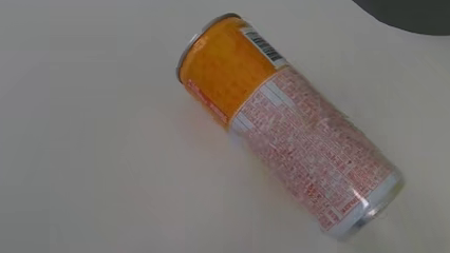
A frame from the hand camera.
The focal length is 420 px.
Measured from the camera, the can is 22 centimetres away.
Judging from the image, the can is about 13 centimetres long.
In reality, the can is 5 centimetres wide.
